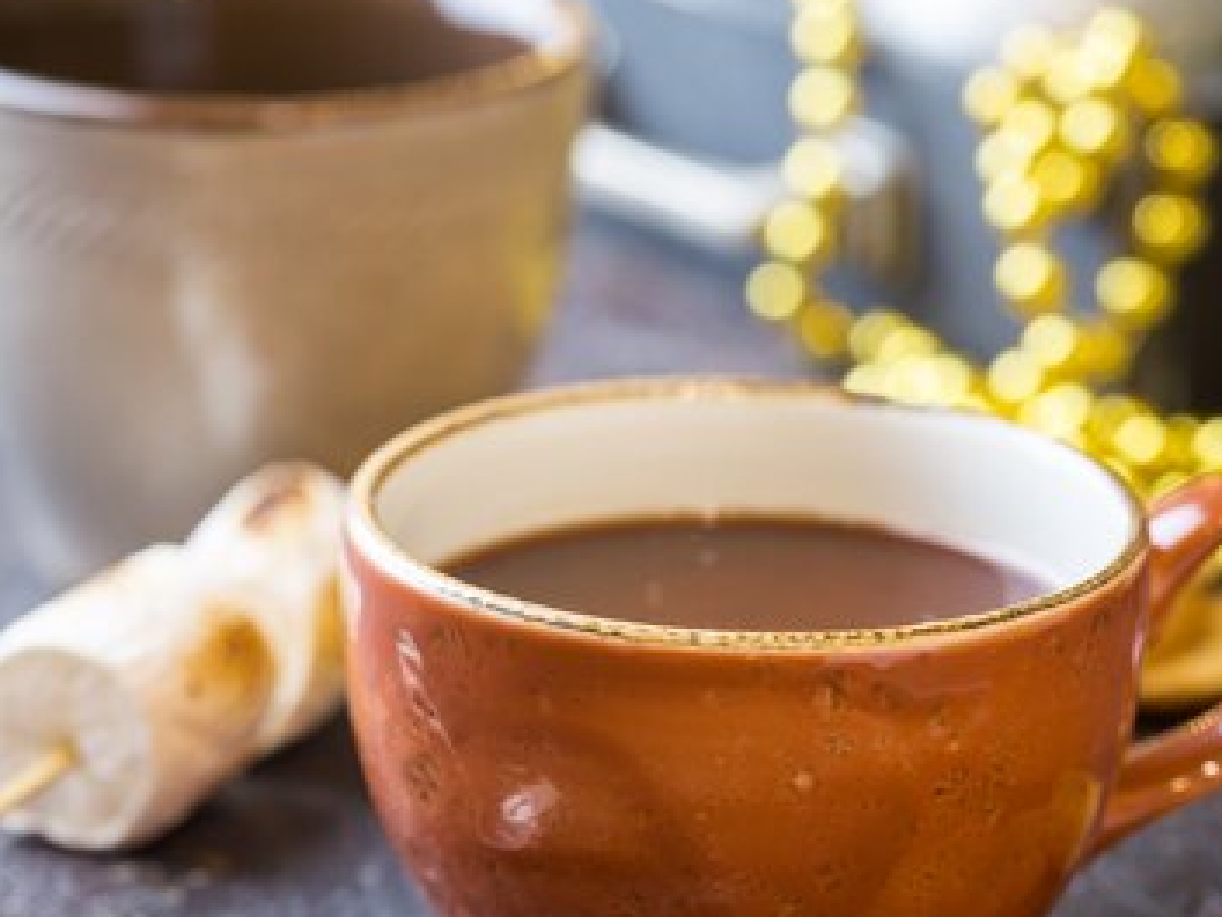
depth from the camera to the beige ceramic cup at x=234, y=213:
0.598 m.
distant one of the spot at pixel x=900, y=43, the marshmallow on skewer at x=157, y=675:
The spot at pixel x=900, y=43.
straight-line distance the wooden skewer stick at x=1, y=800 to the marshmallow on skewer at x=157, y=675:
0.024 m.
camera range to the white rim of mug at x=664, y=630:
0.482 m.
